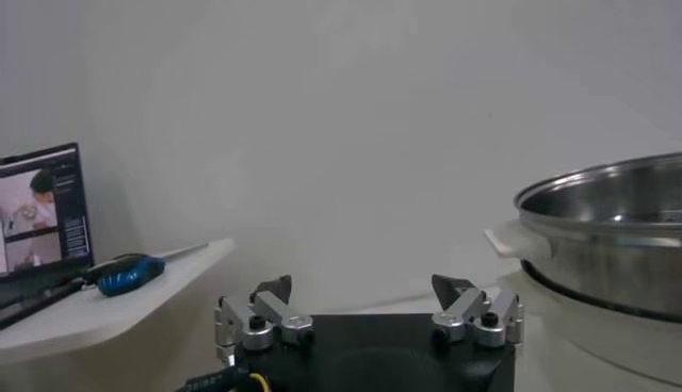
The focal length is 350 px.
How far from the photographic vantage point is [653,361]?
26.4 centimetres

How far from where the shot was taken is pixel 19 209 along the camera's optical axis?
2.252 feet

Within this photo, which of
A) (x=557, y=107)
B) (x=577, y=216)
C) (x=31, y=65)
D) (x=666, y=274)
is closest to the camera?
(x=666, y=274)

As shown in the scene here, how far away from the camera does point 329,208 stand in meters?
0.70

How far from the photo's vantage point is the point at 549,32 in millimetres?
599

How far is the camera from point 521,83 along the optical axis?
0.62 m

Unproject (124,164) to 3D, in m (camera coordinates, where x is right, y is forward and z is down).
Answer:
(-0.468, 0.738, -0.074)

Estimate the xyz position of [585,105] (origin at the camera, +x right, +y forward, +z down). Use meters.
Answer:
(0.424, 0.609, -0.164)

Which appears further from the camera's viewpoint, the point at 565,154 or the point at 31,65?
the point at 31,65

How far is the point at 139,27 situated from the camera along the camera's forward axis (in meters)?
0.69

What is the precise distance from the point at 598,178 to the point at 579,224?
0.741 feet

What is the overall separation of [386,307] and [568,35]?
58.8 cm

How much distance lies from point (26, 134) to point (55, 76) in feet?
0.49

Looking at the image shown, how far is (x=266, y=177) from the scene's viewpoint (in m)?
0.70

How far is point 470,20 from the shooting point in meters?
0.61

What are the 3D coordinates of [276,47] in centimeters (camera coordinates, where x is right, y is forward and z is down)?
(-12.9, 66.2, -28.8)

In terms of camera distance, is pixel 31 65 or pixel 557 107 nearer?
pixel 557 107

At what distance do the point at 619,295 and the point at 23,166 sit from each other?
966mm

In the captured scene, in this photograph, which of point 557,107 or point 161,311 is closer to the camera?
point 557,107

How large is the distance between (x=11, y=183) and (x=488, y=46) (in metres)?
0.95

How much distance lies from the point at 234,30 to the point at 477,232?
1.987 ft

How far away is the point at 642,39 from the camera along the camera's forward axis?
22.86 inches

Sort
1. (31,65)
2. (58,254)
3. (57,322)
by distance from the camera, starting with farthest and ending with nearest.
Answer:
(31,65)
(58,254)
(57,322)
